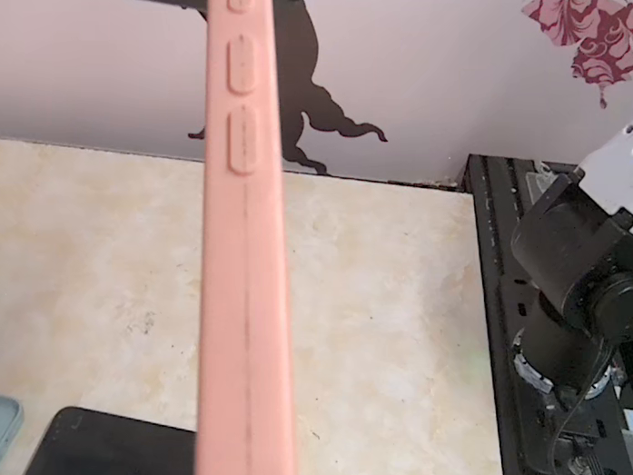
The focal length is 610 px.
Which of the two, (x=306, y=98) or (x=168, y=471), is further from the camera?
(x=306, y=98)

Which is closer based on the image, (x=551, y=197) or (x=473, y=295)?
(x=551, y=197)

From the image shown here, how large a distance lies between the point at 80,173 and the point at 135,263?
0.602 ft

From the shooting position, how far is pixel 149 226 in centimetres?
62.9

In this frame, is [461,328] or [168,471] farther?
[461,328]

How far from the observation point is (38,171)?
27.43 inches

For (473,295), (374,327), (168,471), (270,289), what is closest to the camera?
(270,289)

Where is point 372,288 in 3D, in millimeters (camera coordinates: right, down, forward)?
(48, 45, 577)

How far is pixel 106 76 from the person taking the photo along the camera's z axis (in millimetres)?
762

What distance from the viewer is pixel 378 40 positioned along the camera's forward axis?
2.311 ft

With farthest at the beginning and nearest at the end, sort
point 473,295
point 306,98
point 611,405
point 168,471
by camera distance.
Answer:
point 306,98 → point 473,295 → point 611,405 → point 168,471

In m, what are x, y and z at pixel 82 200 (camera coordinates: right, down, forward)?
(-0.265, -0.039, 0.655)

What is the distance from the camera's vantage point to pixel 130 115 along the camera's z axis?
789mm

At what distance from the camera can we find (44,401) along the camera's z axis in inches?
17.62

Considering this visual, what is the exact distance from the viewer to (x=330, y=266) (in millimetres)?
597

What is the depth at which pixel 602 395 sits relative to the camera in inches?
19.09

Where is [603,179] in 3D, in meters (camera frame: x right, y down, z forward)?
(0.176, -0.033, 0.414)

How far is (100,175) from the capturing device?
695 mm

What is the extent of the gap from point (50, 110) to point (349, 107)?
403mm

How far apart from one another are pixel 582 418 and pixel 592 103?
380 millimetres

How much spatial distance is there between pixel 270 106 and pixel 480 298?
1.711 ft

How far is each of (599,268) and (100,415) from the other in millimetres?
353

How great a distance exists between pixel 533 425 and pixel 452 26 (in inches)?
16.02
